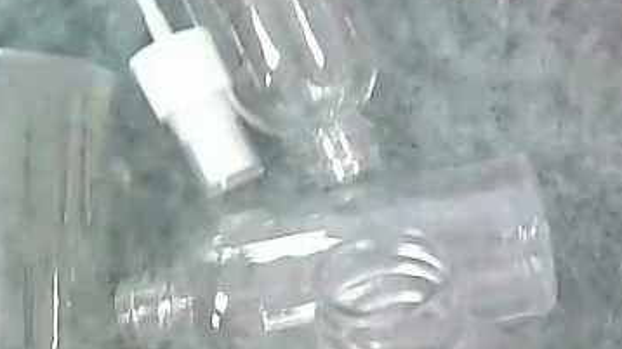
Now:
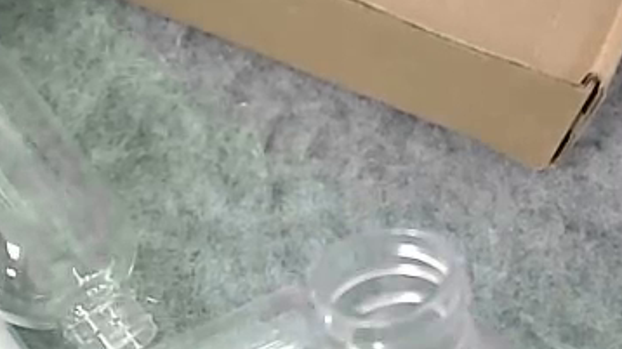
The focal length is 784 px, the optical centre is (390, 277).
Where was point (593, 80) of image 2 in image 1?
out of view
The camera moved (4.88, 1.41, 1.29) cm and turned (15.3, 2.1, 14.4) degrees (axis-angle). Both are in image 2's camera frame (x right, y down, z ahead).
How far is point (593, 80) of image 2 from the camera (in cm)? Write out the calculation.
Match in image 1: out of view, so can't triangulate
Depth by eye ≈ 18.2 cm
